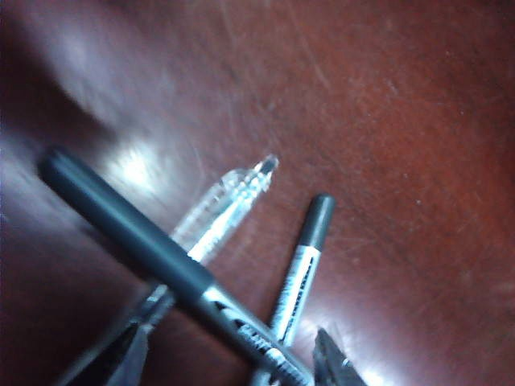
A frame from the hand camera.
my fingertips and the thin pen at column 301, row 273: how far apart? Roughly is fine.
Answer:
0.05 m
gripper-frame offset to the marker at column 153, row 256? Roughly is fine.
Answer:
0.02 m to the left, 0.01 m up, 0.01 m forward
